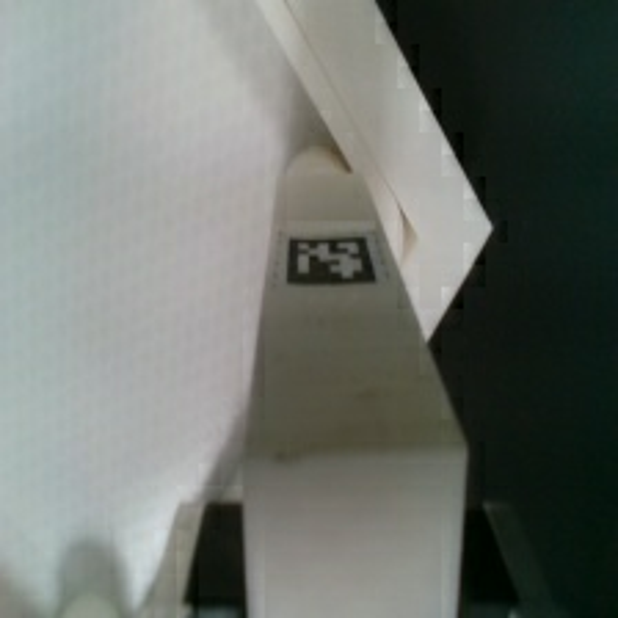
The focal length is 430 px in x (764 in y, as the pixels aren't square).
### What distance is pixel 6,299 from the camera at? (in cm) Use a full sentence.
Pixel 6,299 appears at a camera distance of 18.5 cm.

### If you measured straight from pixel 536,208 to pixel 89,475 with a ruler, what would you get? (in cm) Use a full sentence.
Pixel 89,475 lies at a distance from pixel 536,208 of about 21.4 cm.

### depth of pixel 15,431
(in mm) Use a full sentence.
Along the camera's viewing axis, pixel 15,431 is 196 mm out.

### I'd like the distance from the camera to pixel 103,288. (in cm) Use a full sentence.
The distance from the camera to pixel 103,288 is 18.7 cm.

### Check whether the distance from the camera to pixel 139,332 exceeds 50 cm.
Nope.

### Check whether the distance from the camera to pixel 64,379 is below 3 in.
Nope.

